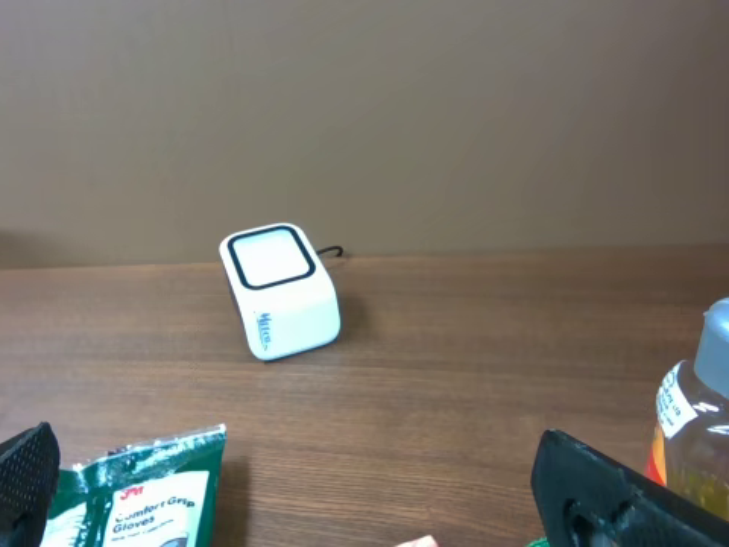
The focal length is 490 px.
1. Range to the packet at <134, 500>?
0.294 meters
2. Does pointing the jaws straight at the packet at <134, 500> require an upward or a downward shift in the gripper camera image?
down
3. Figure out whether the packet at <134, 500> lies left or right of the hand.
left
